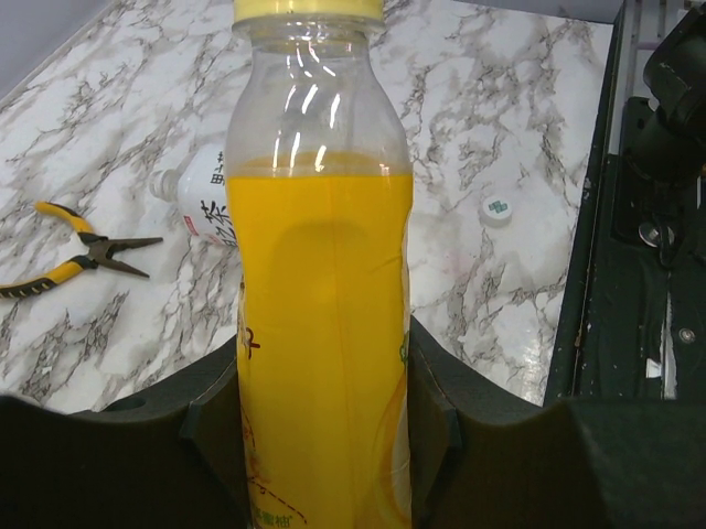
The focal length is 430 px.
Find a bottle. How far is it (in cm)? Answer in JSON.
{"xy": [320, 170], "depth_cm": 7.9}
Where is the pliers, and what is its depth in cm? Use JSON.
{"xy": [102, 247], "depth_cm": 42.0}
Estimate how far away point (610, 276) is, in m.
0.387
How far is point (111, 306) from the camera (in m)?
0.400
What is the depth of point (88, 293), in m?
0.409
